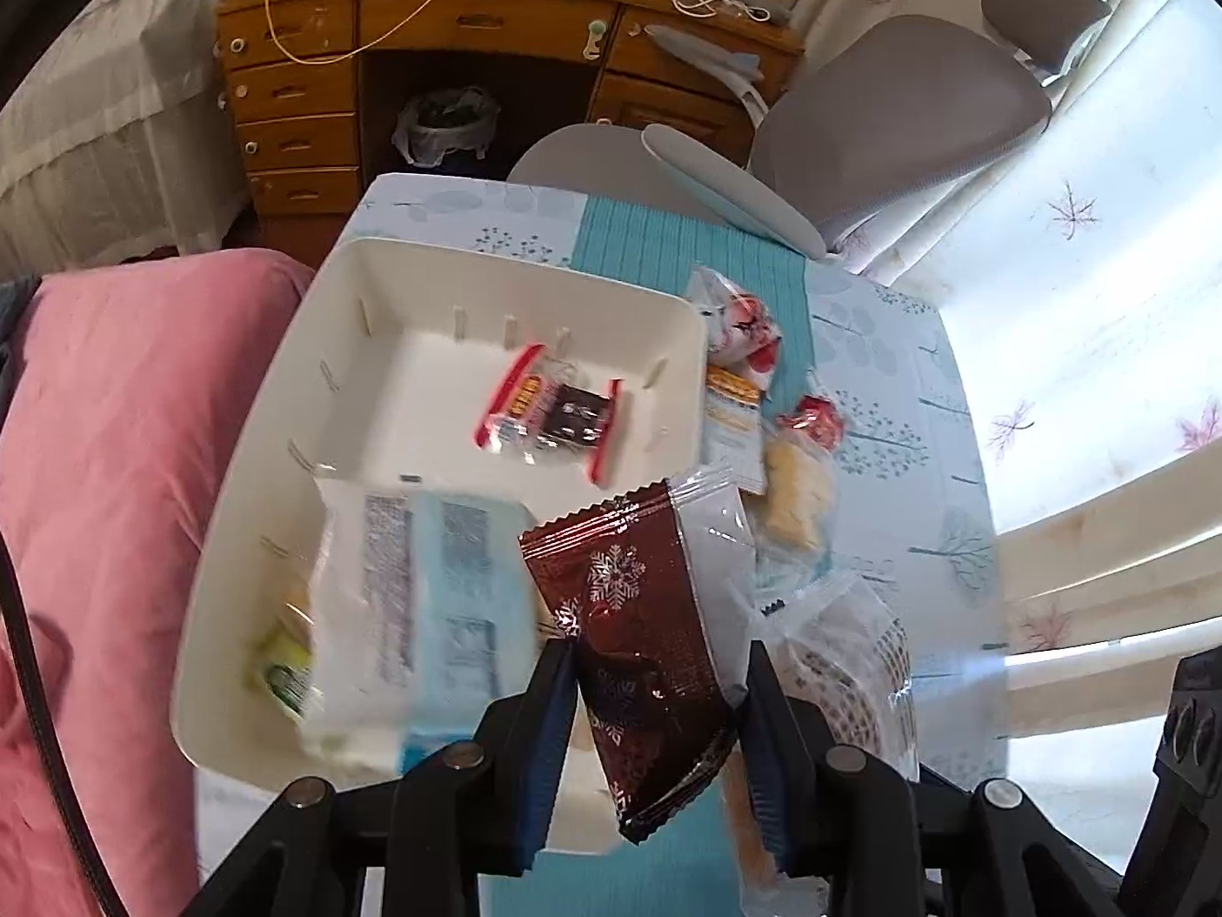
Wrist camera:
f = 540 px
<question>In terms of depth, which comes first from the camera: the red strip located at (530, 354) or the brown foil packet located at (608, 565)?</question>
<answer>brown foil packet</answer>
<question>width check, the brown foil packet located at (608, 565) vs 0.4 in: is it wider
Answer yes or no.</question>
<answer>Yes</answer>
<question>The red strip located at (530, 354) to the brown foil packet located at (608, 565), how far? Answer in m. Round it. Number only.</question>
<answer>0.30</answer>
